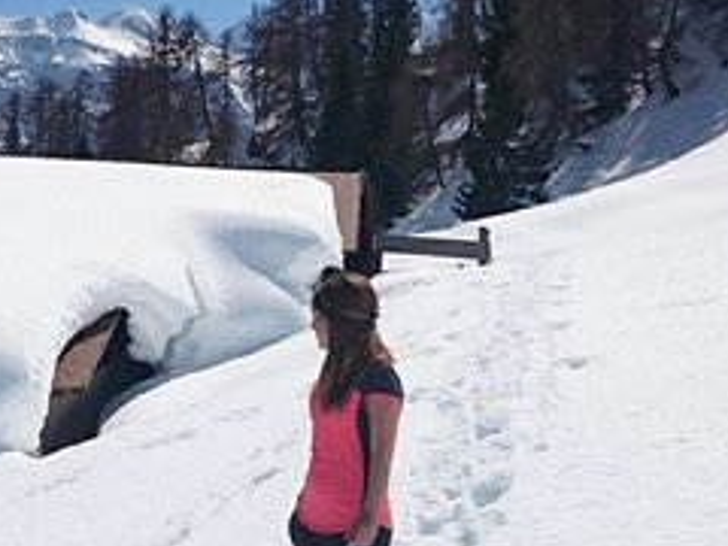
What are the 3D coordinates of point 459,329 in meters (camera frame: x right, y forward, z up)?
(1.05, 15.25, -0.66)

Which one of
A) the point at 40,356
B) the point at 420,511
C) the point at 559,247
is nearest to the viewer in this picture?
the point at 420,511

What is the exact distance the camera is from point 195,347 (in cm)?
1827

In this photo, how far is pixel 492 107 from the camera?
48.5 m

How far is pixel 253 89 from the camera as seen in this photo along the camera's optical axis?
2804 inches

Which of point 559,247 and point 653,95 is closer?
point 559,247

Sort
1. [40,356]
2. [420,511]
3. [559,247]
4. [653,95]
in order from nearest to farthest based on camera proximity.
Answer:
[420,511] → [40,356] → [559,247] → [653,95]

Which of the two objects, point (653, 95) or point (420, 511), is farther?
point (653, 95)

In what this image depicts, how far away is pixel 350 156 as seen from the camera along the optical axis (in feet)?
196

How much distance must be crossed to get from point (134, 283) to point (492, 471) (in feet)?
29.1

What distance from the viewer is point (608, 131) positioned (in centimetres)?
5084

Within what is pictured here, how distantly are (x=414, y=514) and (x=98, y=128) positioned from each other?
61855 mm

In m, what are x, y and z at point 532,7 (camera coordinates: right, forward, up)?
(6.63, 52.84, 11.03)

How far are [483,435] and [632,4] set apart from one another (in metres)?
44.4

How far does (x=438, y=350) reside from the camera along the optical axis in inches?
552

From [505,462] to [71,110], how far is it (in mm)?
67196

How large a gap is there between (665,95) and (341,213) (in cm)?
2699

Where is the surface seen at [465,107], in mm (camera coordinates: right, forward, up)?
(4526, 60399, 7934)

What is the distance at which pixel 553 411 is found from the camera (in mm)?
10641

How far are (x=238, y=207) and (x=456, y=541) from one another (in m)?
14.1

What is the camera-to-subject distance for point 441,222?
49615mm

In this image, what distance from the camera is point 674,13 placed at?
5147 centimetres
